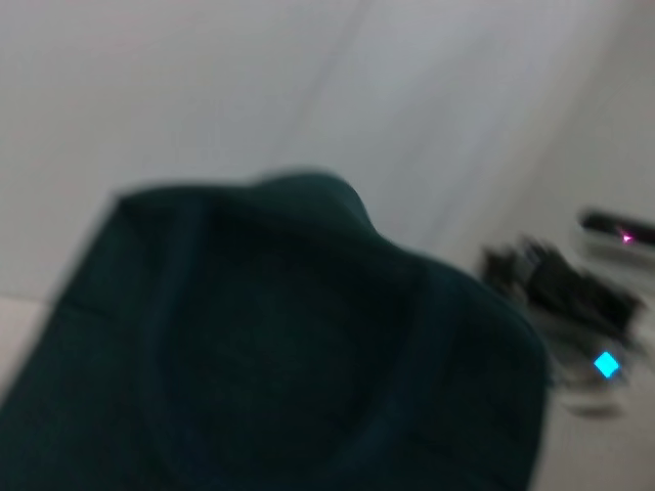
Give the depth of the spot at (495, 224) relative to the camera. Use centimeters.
Approximately 164.0 cm
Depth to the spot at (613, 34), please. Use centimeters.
Approximately 157.0 cm
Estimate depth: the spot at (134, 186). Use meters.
Approximately 0.578 m
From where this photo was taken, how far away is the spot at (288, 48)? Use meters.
Approximately 0.646 m
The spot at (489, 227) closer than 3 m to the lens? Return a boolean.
True
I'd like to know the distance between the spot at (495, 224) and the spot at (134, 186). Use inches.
Approximately 48.6 in
